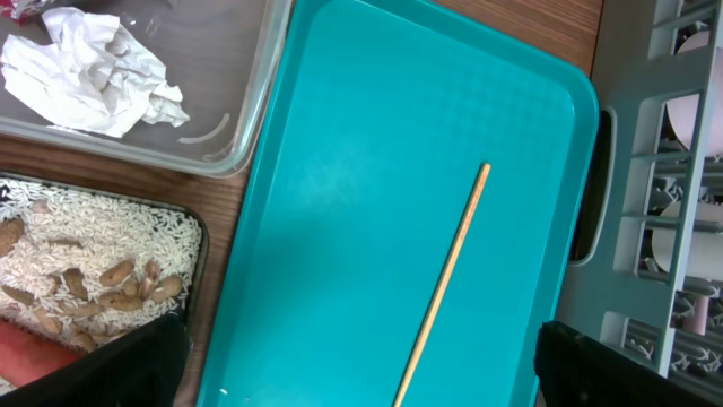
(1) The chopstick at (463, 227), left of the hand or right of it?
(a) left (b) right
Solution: (b)
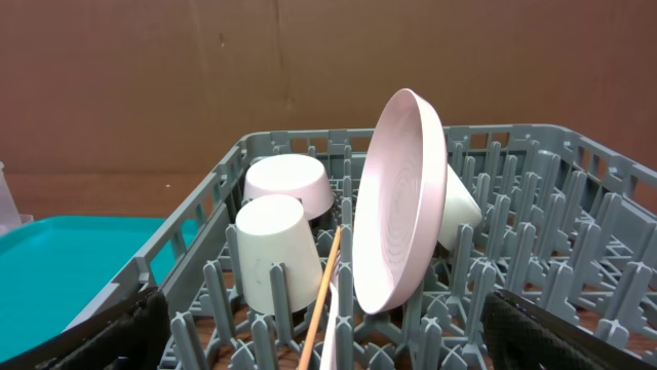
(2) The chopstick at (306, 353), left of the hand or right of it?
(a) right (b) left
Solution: (b)
